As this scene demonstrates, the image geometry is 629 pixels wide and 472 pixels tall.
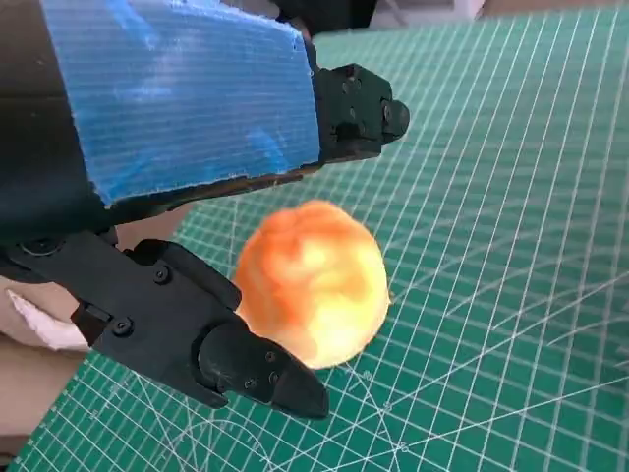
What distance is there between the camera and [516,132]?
0.217 meters

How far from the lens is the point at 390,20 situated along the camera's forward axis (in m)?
1.419

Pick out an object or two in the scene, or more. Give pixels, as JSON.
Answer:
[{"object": "round bun", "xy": [313, 280]}]

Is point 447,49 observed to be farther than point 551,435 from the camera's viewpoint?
Yes

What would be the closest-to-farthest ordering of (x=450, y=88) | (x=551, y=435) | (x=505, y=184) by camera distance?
(x=551, y=435)
(x=505, y=184)
(x=450, y=88)

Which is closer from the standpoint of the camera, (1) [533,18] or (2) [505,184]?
(2) [505,184]

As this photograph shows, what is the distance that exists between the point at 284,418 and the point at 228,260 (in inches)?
4.12

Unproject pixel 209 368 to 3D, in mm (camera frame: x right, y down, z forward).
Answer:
(-24, 30, 89)

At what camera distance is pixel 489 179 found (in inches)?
8.10

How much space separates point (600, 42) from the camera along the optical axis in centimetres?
23.1

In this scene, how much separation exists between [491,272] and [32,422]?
732 mm

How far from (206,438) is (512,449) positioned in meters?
0.132

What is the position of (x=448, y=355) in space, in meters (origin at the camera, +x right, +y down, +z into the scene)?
(0.058, 0.050, 0.164)

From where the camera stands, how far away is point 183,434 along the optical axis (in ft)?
0.616

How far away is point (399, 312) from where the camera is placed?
7.20 inches

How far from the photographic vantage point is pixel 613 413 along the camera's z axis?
13.3 centimetres

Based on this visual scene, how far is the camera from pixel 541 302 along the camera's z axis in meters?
0.162

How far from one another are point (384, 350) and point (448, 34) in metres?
0.246
